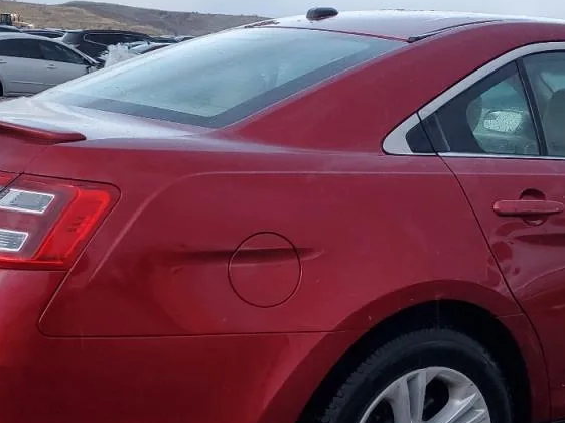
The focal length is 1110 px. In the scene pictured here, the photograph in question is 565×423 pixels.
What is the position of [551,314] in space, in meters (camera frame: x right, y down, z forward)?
(0.77, 0.30, 3.13)

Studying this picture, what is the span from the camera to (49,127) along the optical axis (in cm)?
273

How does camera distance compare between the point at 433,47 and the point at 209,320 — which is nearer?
the point at 209,320

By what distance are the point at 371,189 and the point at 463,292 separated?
0.38 meters

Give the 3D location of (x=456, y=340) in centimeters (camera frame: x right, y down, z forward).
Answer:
(47, 35, 296)

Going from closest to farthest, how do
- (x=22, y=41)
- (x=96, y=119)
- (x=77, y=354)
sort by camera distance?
1. (x=77, y=354)
2. (x=96, y=119)
3. (x=22, y=41)

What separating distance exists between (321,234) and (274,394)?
40 centimetres

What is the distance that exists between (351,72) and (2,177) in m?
0.99

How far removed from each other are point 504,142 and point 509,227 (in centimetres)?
28

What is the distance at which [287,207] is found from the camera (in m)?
2.69

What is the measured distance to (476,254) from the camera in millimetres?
2958

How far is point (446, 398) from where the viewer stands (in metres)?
3.06

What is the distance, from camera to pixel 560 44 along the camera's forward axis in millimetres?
3454

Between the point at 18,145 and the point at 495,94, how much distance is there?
4.49 ft

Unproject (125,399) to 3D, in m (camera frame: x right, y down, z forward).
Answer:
(-0.35, 0.43, 2.56)

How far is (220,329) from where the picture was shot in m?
2.59

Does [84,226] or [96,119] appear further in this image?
[96,119]

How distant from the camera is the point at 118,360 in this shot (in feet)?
8.31

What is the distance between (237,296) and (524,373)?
1.00 metres

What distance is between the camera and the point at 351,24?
3.62m

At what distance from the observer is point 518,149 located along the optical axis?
322 cm

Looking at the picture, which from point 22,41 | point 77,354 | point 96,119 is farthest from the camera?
point 22,41

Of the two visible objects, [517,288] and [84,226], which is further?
[517,288]
